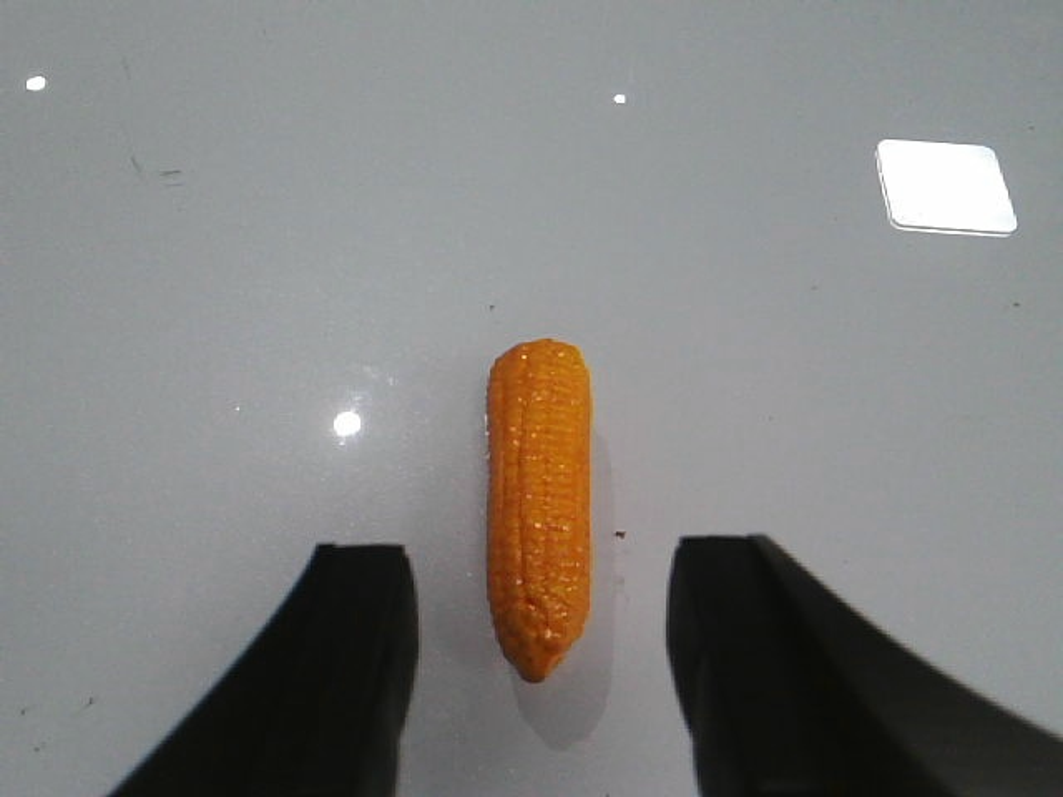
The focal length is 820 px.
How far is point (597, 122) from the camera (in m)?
0.486
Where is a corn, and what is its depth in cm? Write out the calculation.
Position in the image: (540, 381)
Endpoints: (539, 341), (539, 679)
Size in pixels = 679 - 341 = 338 px
Real size ~ 13.2 cm
Depth = focal length * real size / size in pixels = 820 * 13.2 / 338 = 32.0 cm
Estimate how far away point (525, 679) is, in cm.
28.6
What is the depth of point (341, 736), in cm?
7.8
